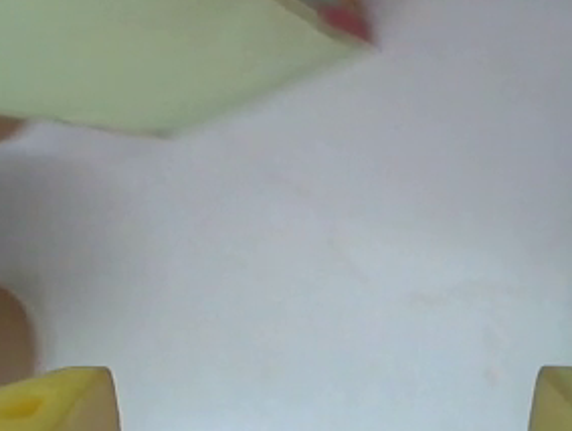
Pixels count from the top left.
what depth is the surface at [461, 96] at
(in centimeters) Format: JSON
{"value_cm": 32.4}
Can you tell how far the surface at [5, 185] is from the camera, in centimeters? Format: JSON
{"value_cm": 40.9}
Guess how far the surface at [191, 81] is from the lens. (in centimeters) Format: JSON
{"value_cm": 29.4}
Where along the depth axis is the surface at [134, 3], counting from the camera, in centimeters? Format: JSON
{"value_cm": 20.9}
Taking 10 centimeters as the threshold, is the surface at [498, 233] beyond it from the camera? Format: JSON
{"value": true}
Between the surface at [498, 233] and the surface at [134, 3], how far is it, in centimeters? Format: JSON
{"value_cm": 17.9}
